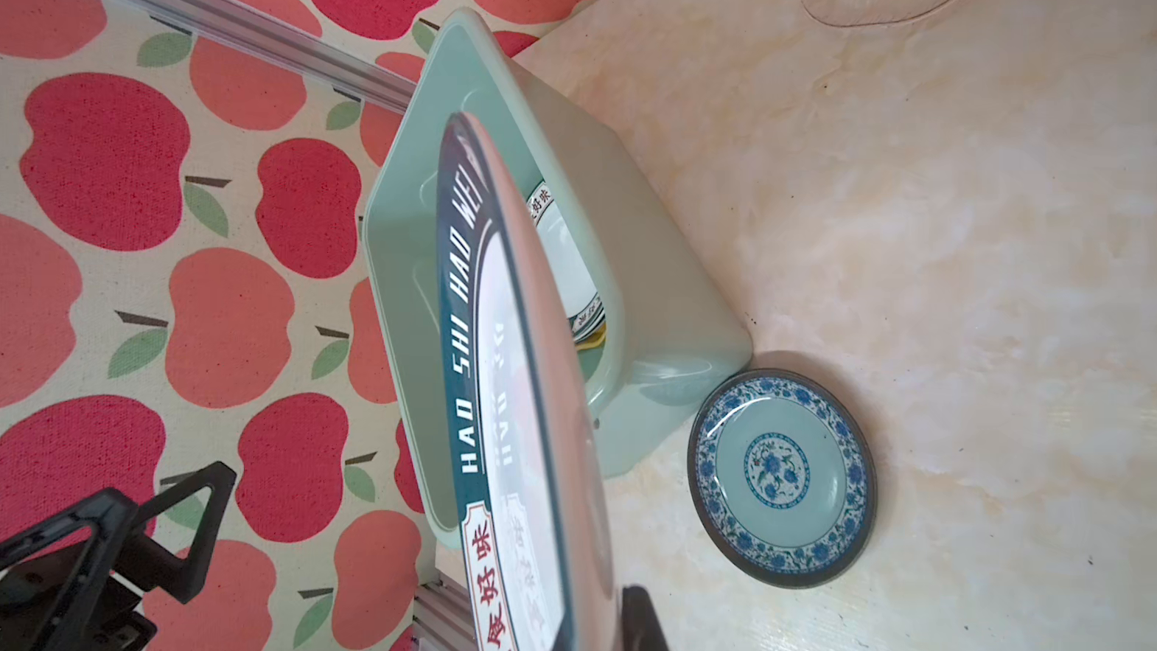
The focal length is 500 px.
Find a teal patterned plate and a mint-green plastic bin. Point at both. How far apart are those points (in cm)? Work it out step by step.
Teal patterned plate: pixel (777, 450), depth ≈ 39.1 cm
Mint-green plastic bin: pixel (679, 345), depth ≈ 32.1 cm
Offset in the image plane ≈ 11.8 cm
Depth offset = 39.1 - 32.1 = 7.0 cm
Distance = √(offset in the image plane² + depth offset²) = √(11.8² + 7.0²) = 13.7 cm
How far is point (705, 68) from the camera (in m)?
0.470
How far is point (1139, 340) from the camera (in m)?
0.261
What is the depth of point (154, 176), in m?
0.588
